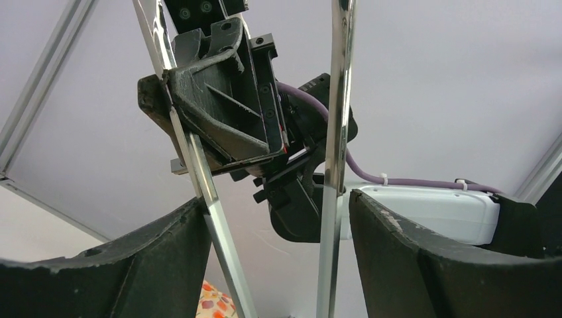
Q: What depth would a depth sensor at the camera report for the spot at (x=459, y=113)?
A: 64.2 centimetres.
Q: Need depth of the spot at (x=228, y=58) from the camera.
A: Close to 17.3 centimetres.
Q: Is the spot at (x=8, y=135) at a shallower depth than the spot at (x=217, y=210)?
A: No
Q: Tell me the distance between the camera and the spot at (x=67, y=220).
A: About 59.2 centimetres from the camera.
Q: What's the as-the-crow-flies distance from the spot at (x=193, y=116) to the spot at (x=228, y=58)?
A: ~7.2 centimetres
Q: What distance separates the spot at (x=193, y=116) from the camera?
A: Roughly 11.6 centimetres.
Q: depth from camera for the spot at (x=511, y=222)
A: About 29.4 centimetres from the camera.
